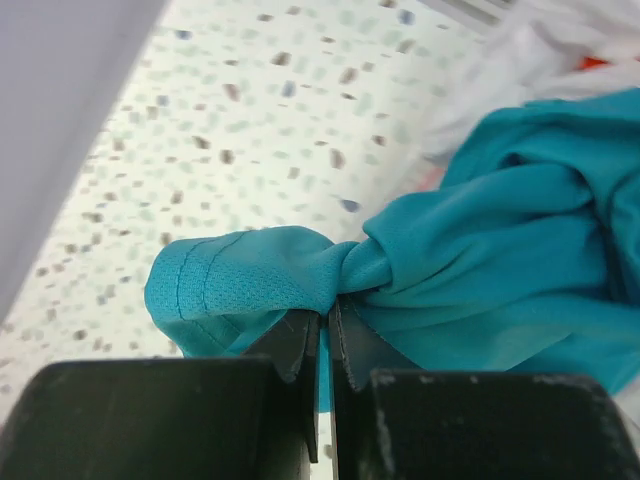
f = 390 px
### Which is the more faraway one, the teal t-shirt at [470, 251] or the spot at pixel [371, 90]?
spot at pixel [371, 90]

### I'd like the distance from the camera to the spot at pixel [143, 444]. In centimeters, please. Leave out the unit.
3

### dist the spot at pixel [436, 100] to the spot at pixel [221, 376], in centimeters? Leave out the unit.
41

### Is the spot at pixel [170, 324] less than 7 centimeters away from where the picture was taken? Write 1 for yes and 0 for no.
0

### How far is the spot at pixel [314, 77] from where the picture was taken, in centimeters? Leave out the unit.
44

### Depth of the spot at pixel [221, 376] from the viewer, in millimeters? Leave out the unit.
33

